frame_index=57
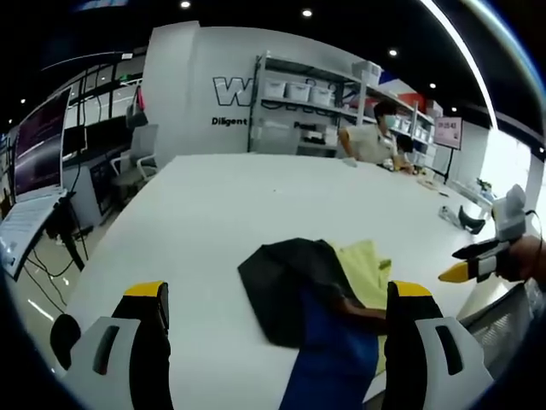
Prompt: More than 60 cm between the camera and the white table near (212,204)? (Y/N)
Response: N

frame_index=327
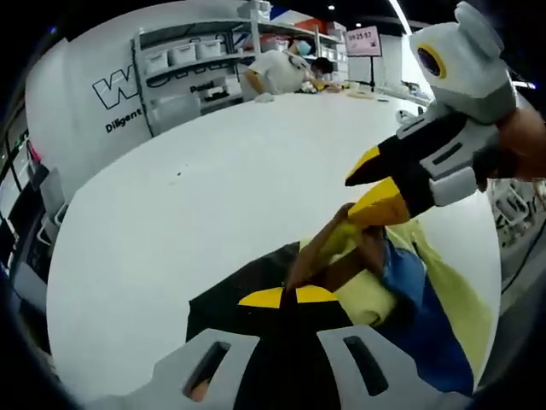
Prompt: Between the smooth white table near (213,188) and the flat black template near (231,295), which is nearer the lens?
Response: flat black template

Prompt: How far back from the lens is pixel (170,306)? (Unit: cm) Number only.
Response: 14

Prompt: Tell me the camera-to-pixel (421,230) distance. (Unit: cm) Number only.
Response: 16

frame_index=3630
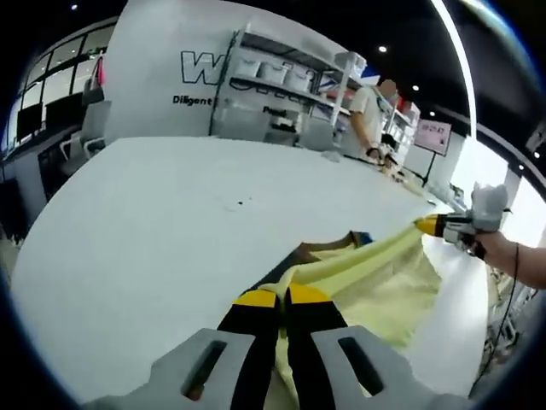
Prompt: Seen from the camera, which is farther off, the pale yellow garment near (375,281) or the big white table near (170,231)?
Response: big white table

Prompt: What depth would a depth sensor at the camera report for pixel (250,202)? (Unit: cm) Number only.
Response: 36

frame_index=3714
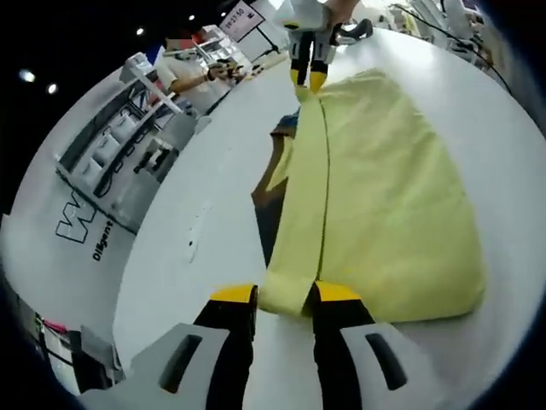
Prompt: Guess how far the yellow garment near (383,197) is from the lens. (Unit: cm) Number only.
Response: 13

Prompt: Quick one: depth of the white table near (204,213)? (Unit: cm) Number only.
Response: 29

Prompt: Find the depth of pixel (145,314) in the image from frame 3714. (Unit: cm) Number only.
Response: 26

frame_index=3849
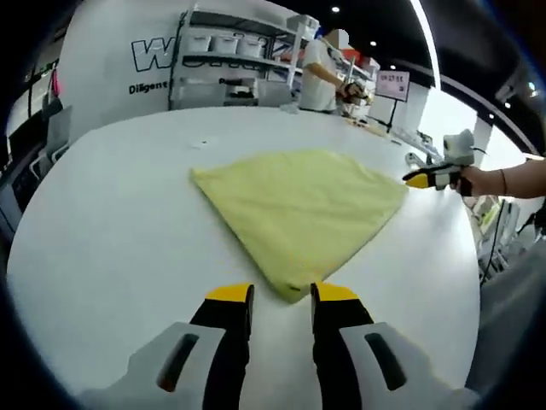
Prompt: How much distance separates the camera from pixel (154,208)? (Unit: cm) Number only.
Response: 17

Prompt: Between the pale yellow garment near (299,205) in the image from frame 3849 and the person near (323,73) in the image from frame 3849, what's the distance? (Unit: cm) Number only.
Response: 139

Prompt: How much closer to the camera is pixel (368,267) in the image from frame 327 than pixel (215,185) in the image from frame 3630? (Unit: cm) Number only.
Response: 28

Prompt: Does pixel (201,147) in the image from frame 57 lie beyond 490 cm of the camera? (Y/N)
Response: N

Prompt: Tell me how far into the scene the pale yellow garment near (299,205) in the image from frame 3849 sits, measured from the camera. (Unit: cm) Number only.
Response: 21

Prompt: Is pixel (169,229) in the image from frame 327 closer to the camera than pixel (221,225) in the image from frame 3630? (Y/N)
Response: Y

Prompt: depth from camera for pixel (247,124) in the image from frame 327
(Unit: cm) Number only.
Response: 55

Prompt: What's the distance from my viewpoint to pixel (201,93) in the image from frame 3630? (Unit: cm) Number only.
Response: 190

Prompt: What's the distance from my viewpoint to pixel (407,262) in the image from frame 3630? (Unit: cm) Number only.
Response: 24

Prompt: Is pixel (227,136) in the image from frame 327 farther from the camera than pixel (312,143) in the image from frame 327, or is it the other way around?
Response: pixel (227,136) in the image from frame 327

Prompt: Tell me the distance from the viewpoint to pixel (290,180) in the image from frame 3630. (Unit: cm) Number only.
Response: 52

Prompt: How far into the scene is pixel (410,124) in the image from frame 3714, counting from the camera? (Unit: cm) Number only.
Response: 14

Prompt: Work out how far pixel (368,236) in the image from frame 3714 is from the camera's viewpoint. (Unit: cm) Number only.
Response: 12

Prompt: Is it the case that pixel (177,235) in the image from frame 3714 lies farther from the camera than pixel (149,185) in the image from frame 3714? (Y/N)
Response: N

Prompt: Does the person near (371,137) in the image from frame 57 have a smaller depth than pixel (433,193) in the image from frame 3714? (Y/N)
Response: N

